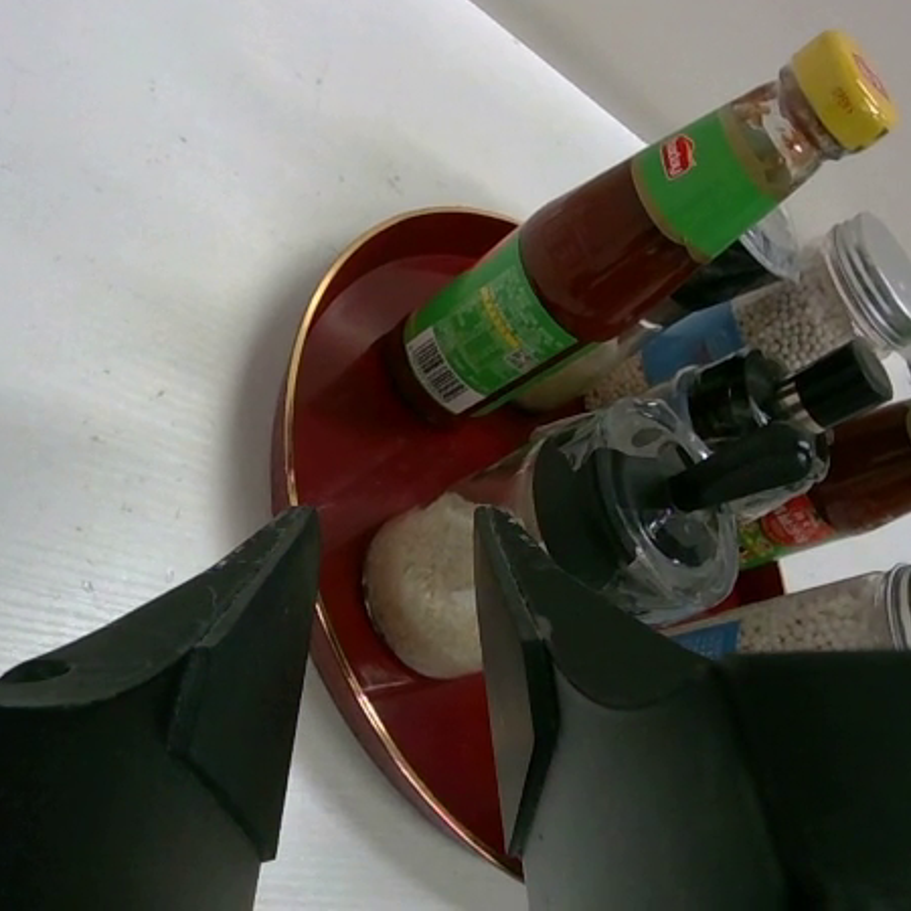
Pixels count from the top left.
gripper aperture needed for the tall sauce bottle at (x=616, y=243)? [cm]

4.4

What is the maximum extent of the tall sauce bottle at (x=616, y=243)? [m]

0.187

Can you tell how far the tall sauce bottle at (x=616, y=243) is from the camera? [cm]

24.8

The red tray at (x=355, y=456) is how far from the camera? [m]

0.299

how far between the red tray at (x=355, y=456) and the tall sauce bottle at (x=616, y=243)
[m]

0.121

